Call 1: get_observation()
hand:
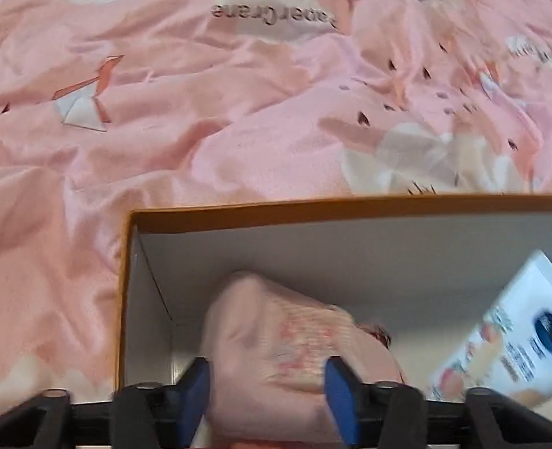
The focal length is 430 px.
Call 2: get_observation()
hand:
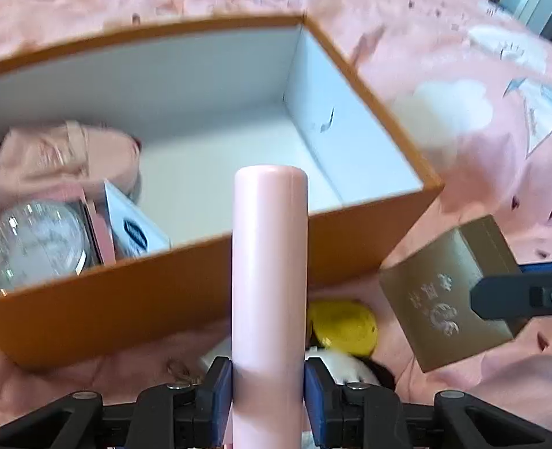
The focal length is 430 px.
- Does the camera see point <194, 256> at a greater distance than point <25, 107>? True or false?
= False.
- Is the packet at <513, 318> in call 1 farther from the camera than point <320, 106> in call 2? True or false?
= False.
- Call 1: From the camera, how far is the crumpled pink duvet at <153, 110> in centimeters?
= 38.9
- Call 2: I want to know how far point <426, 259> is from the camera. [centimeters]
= 20.3
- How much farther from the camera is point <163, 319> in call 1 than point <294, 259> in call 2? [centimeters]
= 10.8
